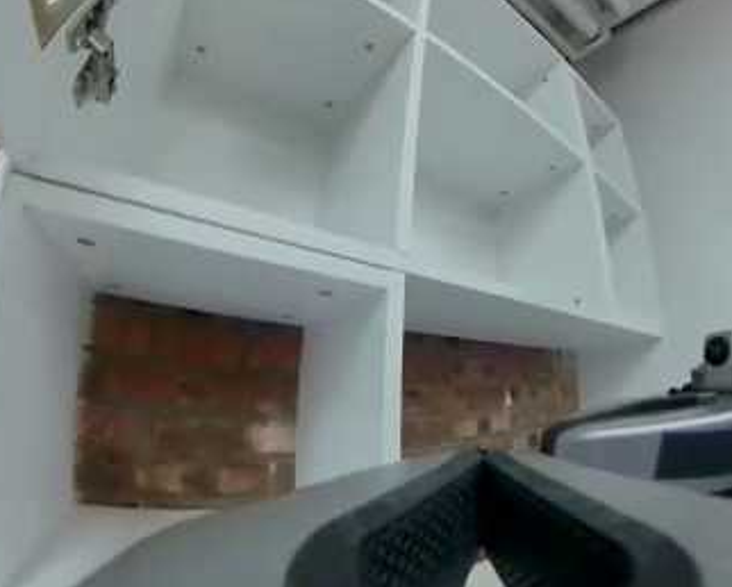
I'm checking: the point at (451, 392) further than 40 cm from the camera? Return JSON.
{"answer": true}
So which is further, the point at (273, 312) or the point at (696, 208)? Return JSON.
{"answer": "point at (696, 208)"}
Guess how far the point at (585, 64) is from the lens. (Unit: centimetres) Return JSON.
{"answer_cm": 122.4}
